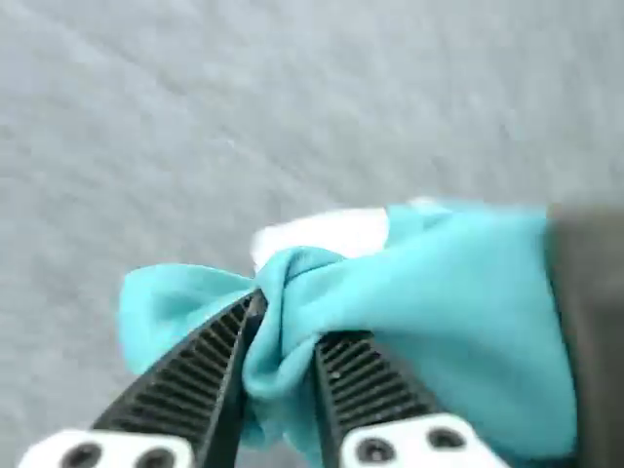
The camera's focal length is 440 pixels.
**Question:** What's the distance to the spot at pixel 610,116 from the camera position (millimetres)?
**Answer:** Approximately 256 mm.

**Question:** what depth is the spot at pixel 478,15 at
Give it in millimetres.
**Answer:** Approximately 277 mm.

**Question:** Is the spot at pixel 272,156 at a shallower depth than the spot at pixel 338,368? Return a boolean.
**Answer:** False

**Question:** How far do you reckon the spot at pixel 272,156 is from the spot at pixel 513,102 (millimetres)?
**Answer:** Approximately 146 mm.

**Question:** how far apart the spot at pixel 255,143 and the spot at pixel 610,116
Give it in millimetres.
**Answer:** Approximately 207 mm.

